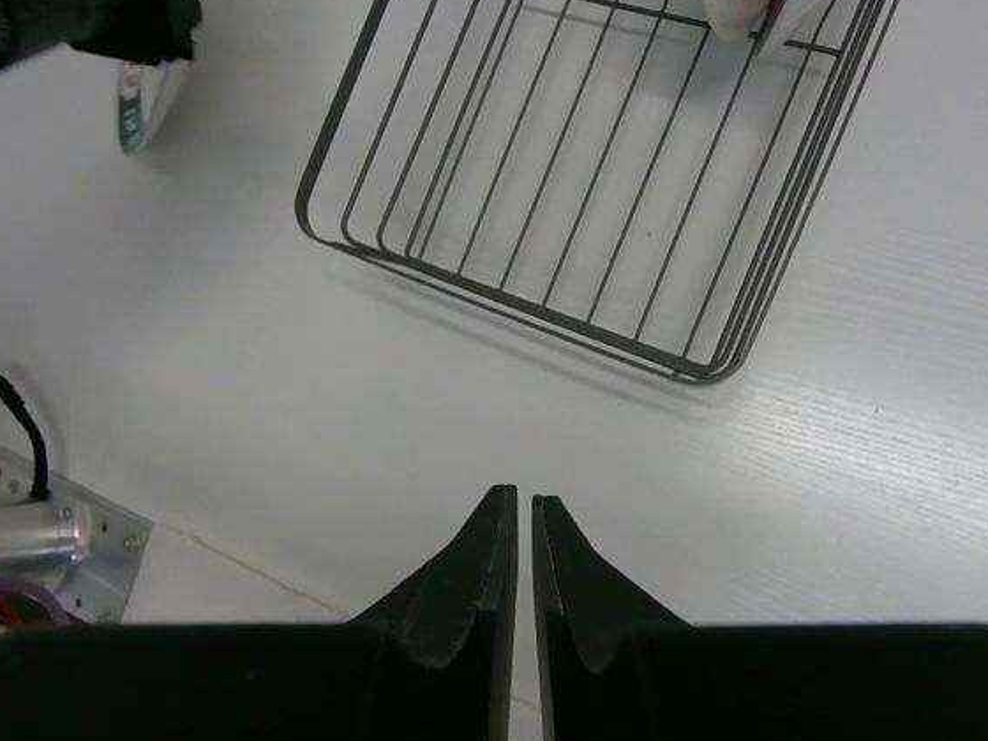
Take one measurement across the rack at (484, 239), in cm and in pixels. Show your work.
Actual size ≈ 27.3 cm
Opposite edges: (368, 14), (817, 188)
Apparent size = √((817 - 368)² + (188 - 14)²) = 482 px
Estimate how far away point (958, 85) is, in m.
0.381
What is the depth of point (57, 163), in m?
0.576
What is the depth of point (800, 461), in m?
0.389
